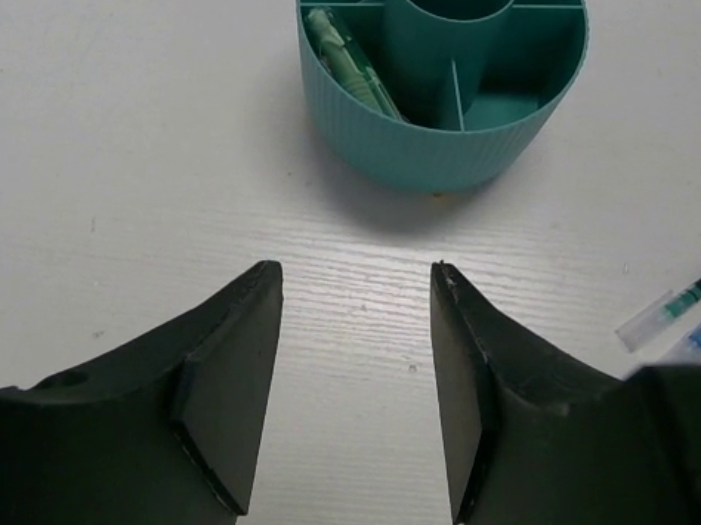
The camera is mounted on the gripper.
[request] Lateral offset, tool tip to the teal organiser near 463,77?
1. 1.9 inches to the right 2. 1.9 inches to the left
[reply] 1
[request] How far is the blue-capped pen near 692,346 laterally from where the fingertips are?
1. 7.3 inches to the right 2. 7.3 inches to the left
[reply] 1
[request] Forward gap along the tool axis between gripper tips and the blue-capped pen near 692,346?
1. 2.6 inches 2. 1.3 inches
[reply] 1
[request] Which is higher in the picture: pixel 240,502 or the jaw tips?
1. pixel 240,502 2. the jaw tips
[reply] 2
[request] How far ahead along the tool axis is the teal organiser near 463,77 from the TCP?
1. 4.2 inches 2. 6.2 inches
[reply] 2
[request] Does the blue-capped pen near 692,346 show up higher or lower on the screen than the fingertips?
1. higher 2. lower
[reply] 2
